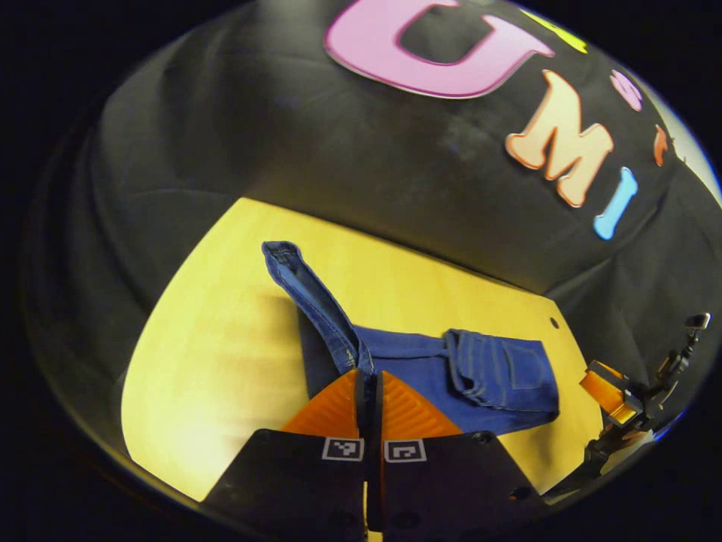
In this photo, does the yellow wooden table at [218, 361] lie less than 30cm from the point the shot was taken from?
yes
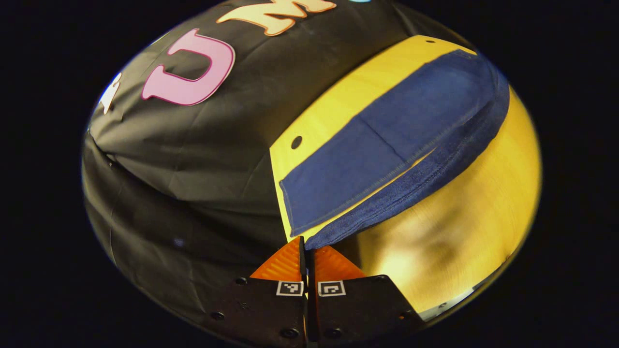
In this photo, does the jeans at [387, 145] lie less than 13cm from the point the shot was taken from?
no
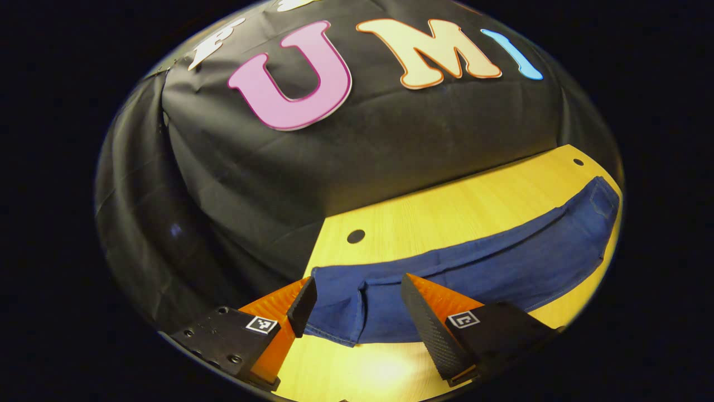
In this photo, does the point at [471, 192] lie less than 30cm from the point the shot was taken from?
no
